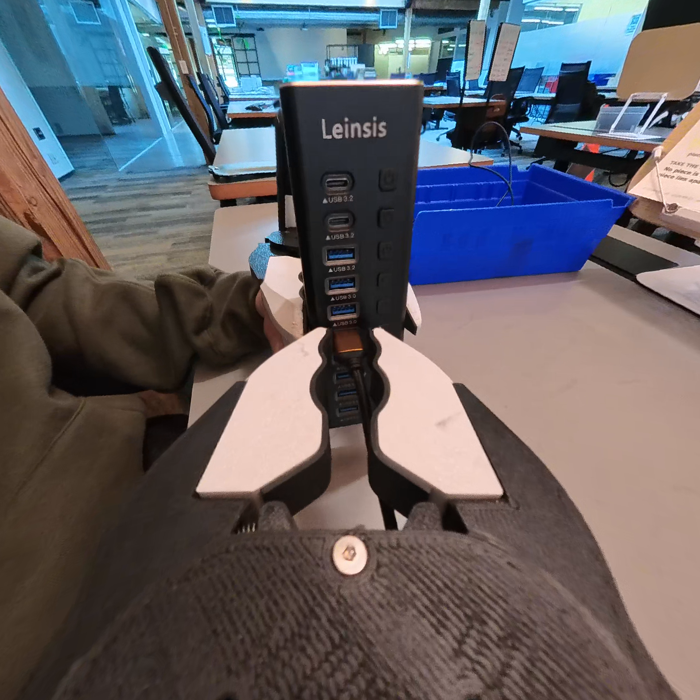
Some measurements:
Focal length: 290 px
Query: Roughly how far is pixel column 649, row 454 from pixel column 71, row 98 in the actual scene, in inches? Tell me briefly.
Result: Straight-line distance, pixel column 649, row 454 to pixel column 71, row 98: 246in.
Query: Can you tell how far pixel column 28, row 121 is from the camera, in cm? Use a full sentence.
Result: The distance between the lens and pixel column 28, row 121 is 344cm.
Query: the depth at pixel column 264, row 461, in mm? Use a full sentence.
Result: The range from the camera to pixel column 264, row 461 is 70mm.
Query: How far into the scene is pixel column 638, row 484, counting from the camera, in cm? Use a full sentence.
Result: Looking through the camera, pixel column 638, row 484 is about 21cm away.
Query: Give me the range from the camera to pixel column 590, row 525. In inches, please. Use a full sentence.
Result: The camera is separated from pixel column 590, row 525 by 7in.
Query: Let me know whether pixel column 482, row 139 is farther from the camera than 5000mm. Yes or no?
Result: No.
